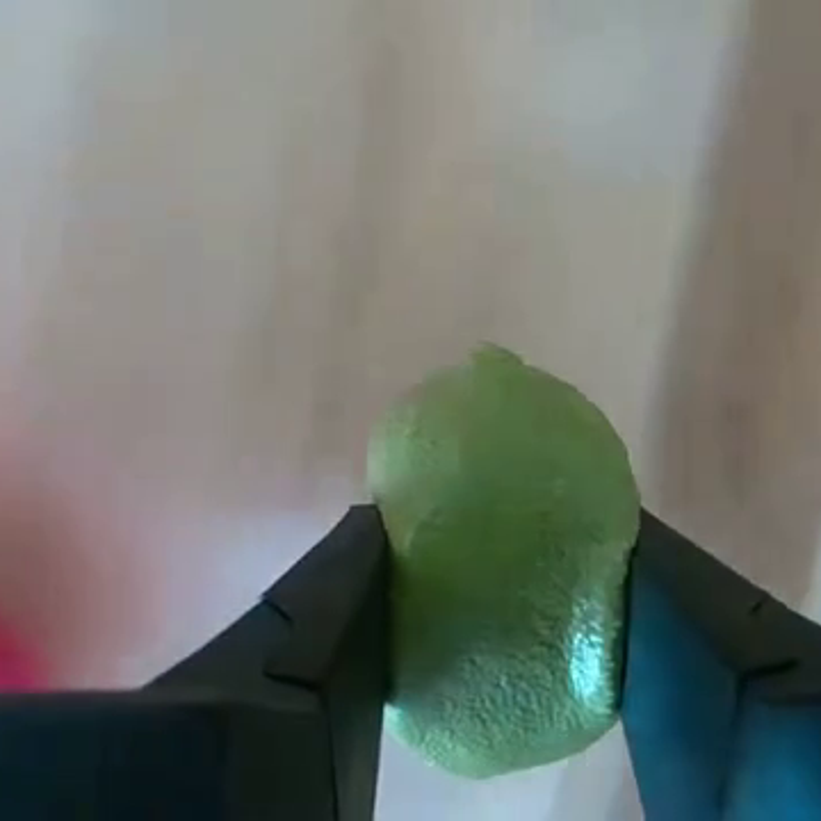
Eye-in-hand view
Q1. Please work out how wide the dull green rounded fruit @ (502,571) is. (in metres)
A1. approximately 0.029 metres

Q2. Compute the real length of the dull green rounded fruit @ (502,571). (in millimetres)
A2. approximately 56 millimetres

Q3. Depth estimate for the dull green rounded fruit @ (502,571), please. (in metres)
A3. approximately 0.090 metres

